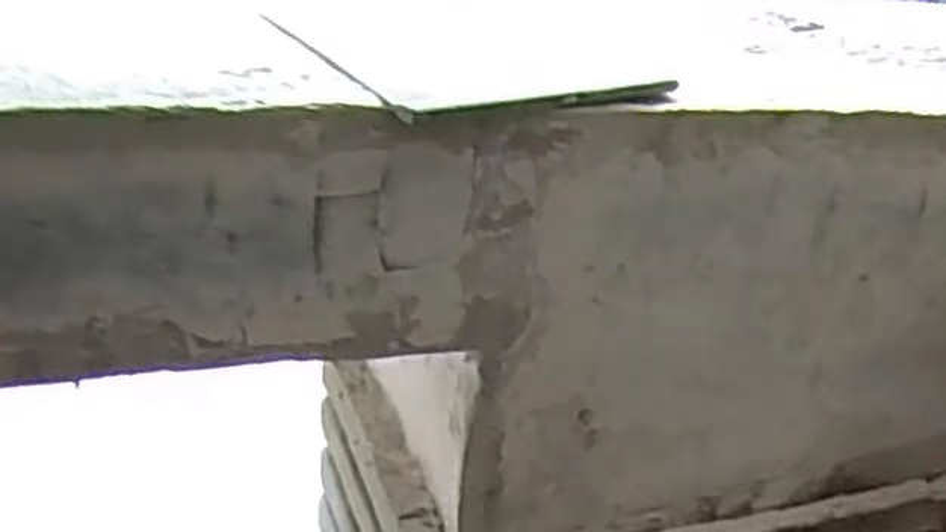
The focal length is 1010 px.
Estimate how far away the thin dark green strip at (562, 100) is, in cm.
30.1
